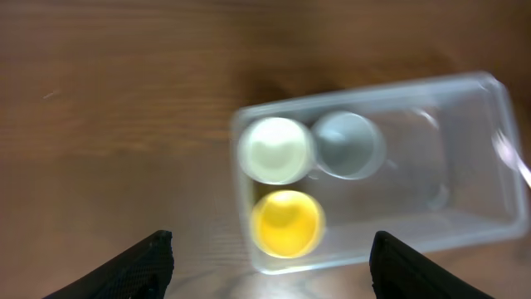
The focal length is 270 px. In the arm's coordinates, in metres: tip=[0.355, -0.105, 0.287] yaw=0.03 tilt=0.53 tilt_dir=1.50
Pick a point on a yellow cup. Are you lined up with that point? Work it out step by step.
Yellow cup: at (288, 215)
Going straight down, the gripper lands at: (259, 189)
Gap right in the picture ≈ 0.032 m
Gap up in the picture ≈ -0.025 m
Picture right, in the arm's axes = (cos(yaw), sin(yaw)) = (cos(0.03), sin(0.03)) = (1.000, 0.030)
Picture up, in the arm's axes = (-sin(yaw), cos(yaw)) = (-0.030, 1.000)
Move = gap right × picture right + gap up × picture up = 0.032 × (1.000, 0.030) + (-0.025) × (-0.030, 1.000) = (0.033, -0.024) m
Goal = tip + move = (0.355, -0.105) + (0.033, -0.024) = (0.388, -0.129) m
Distance to move = √(0.033² + (-0.024)²) = 0.041 m
Lined up (within 0.02 m)? 0.041 ≥ 0.02, so no
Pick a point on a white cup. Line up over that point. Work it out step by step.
White cup: at (275, 145)
Going straight down, the gripper lands at: (259, 189)
Gap right in the picture ≈ 0.018 m
Gap up in the picture ≈ 0.057 m
Picture right, in the arm's axes = (cos(yaw), sin(yaw)) = (cos(0.03), sin(0.03)) = (1.000, 0.030)
Picture up, in the arm's axes = (-sin(yaw), cos(yaw)) = (-0.030, 1.000)
Move = gap right × picture right + gap up × picture up = 0.018 × (1.000, 0.030) + 0.057 × (-0.030, 1.000) = (0.016, 0.058) m
Goal = tip + move = (0.355, -0.105) + (0.016, 0.058) = (0.371, -0.047) m
Distance to move = √(0.016² + 0.058²) = 0.060 m
Lined up already (within 0.02 m)? 0.060 ≥ 0.02, so no
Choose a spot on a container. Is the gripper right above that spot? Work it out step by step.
Container: at (441, 196)
Going straight down, the gripper lands at: (259, 189)
Gap right in the picture ≈ 0.274 m
Gap up in the picture ≈ -0.010 m
Picture right, in the arm's axes = (cos(yaw), sin(yaw)) = (cos(0.03), sin(0.03)) = (1.000, 0.030)
Picture up, in the arm's axes = (-sin(yaw), cos(yaw)) = (-0.030, 1.000)
Move = gap right × picture right + gap up × picture up = 0.274 × (1.000, 0.030) + (-0.010) × (-0.030, 1.000) = (0.274, -0.002) m
Goal = tip + move = (0.355, -0.105) + (0.274, -0.002) = (0.629, -0.107) m
Distance to move = √(0.274² + (-0.002)²) = 0.274 m
Lined up (within 0.02 m)? 0.274 ≥ 0.02, so no
